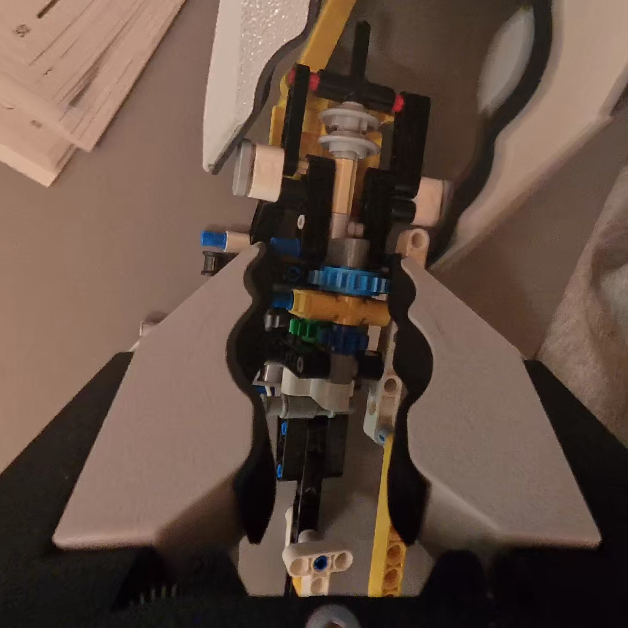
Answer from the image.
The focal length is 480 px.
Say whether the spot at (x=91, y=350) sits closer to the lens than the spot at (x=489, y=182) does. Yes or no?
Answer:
No
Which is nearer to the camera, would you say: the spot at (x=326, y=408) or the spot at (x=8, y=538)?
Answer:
The spot at (x=8, y=538)
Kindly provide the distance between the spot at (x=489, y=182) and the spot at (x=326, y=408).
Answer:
About 3.1 inches
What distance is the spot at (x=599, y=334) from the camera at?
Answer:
About 9.0 inches
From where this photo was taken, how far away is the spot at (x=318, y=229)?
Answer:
About 5.5 inches
